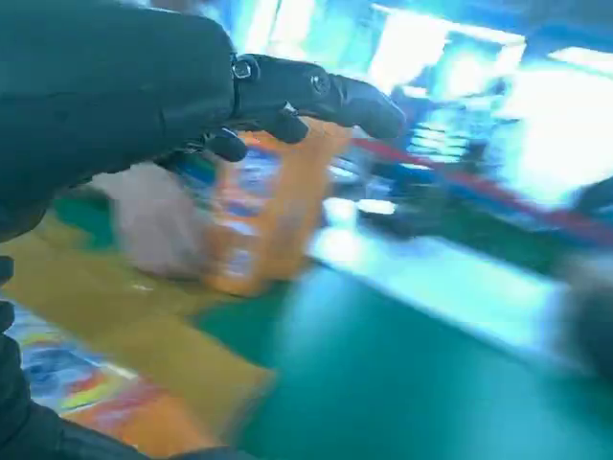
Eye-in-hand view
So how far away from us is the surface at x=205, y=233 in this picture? around 49.3 cm
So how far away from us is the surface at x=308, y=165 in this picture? around 50.3 cm
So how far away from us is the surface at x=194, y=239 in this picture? around 48.4 cm
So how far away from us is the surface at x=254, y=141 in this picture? around 46.1 cm
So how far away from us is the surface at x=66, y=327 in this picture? around 35.9 cm
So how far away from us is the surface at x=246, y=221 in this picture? around 48.1 cm
